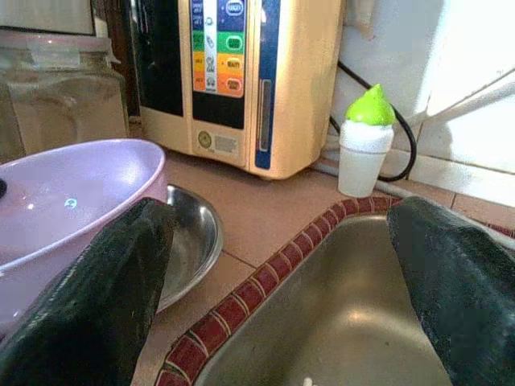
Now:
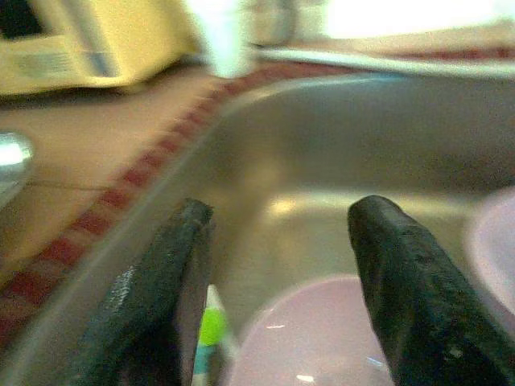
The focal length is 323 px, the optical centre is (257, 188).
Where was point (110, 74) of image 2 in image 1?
[260, 165]
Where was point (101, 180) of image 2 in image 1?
[253, 258]
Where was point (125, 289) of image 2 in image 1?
on the gripper
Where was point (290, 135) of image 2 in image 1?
[385, 258]
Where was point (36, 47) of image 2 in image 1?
[217, 130]
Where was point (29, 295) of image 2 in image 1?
[208, 339]
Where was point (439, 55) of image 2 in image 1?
out of view
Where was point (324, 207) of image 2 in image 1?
[394, 331]
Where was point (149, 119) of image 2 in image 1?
[283, 212]
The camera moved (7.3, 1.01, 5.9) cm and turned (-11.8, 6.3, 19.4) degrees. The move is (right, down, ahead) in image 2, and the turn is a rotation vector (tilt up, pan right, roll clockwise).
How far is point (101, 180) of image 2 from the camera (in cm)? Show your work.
Match in image 1: (253, 258)
Lens distortion: small
With the camera's turn undone = (253, 258) rotated by (11.8, -6.3, -19.4) degrees = (230, 195)
Disparity in x = 230 - 101 = 129 px
Pixels from centre = 230 - 257 = -27 px
Depth = (focal length * move right - pixels from centre * move ahead) / disparity = (323 * 7.3 - (-27) * 5.9) / 129 = (2357.9 - (-159.3)) / 129 = 2517.2 / 129 = 19.5 cm
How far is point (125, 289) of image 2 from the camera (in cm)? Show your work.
Match in image 1: it moves with the camera, so can't triangulate
Depth by eye ~ 6.1 cm
